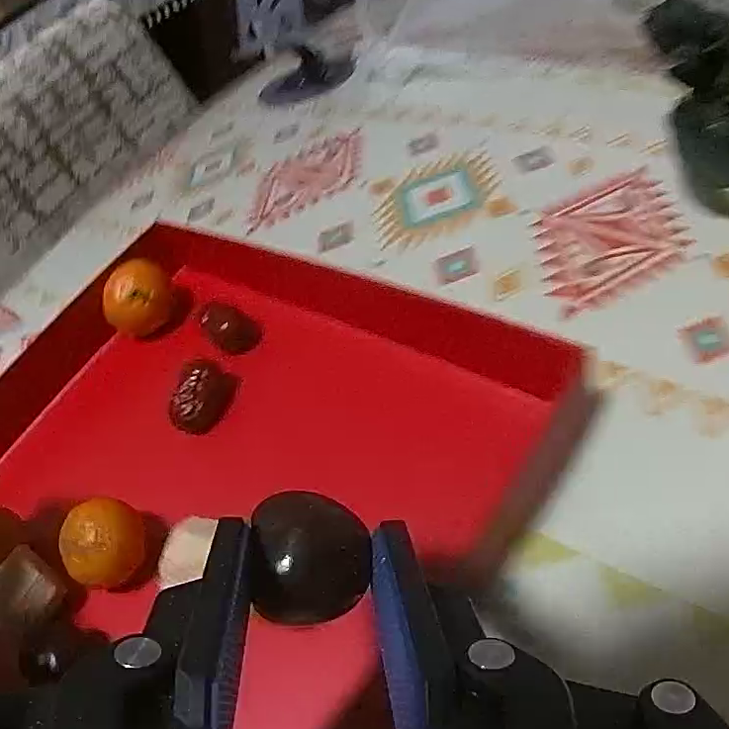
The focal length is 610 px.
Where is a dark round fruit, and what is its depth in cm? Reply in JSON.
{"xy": [311, 542], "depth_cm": 11.6}
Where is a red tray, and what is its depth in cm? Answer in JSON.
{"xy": [399, 404], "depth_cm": 21.8}
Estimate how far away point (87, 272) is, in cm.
37.8
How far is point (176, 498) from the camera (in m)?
0.228
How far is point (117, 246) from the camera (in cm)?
38.3
